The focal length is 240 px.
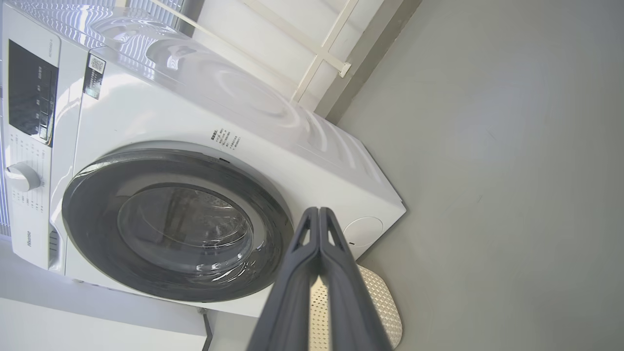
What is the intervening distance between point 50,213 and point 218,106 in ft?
1.20

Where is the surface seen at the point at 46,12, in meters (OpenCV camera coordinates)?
(-0.377, -0.229, 0.316)

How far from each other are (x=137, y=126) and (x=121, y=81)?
0.07 meters

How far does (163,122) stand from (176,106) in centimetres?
3.4

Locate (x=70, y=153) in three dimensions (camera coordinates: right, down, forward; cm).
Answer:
(-38.6, -3.1, 37.3)

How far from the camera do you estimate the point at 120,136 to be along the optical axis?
0.37 meters

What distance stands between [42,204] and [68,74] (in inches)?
9.88

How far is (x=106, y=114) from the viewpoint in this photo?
353 mm

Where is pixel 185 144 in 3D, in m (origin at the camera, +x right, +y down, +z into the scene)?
(-0.201, -0.047, 0.383)

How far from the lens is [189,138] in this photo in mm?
388

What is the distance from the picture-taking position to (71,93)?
0.33m

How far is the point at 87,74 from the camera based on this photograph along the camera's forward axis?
0.33 metres

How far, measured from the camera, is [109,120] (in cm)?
35.7

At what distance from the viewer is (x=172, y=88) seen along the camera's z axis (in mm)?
362

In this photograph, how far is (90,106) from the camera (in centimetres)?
34.5

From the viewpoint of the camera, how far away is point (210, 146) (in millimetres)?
400

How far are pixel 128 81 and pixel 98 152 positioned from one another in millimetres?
132
